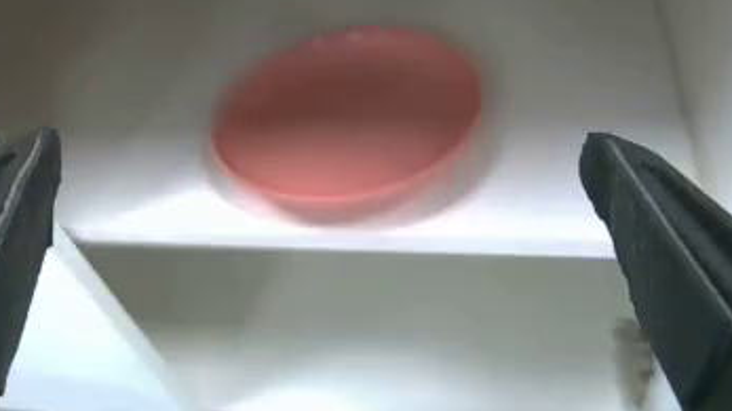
Given 70 cm, is the spot at column 490, row 232 nearer the camera than that? (yes/no) -> Yes.
dist the spot at column 298, row 7 to the pink dish at pixel column 347, row 116? Round it. -> 16 cm.
So how far away from us is the pink dish at pixel column 347, row 116 in this picture? Round it. -> 44 cm.
Give me the range from the camera to the spot at column 342, row 159. Round it. -> 42 cm.
Depth comparison between the spot at column 298, row 7 and the spot at column 361, row 226: which is farther? -> The spot at column 298, row 7.
distance camera the spot at column 205, row 104
Round it. -> 49 cm.
